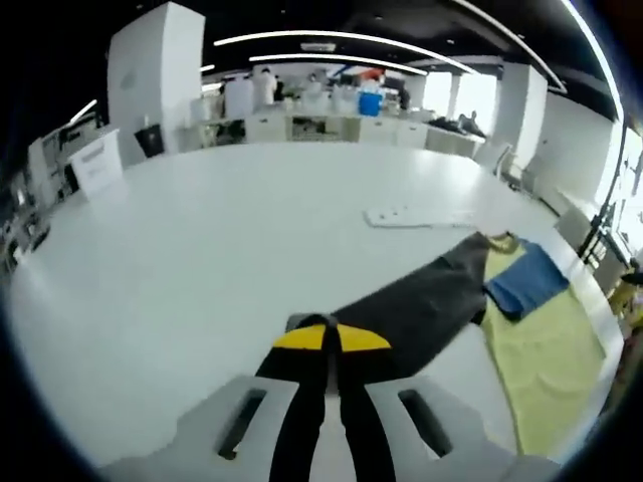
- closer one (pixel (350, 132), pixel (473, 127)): pixel (350, 132)
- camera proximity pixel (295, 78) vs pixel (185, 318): pixel (185, 318)
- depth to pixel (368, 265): 29.0cm
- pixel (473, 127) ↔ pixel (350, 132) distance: 293.8cm
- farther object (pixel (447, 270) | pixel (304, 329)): pixel (447, 270)
